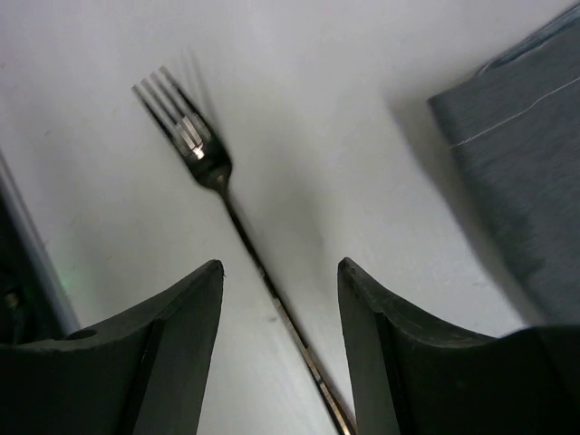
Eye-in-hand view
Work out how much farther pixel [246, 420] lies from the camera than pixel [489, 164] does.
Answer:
~2.1 in
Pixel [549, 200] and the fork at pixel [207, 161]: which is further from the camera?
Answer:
The fork at pixel [207, 161]
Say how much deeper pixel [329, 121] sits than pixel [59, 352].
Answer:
~4.7 in
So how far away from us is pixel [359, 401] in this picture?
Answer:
~4.0 in
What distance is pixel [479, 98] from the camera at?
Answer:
~5.1 in
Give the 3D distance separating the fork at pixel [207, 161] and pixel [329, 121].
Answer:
~2.5 in
